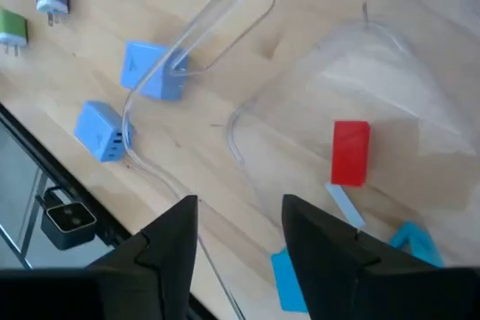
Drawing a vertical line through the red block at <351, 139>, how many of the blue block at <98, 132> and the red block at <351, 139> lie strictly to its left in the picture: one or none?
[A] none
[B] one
[B] one
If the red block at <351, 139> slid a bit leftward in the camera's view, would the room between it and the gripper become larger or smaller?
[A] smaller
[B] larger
[A] smaller
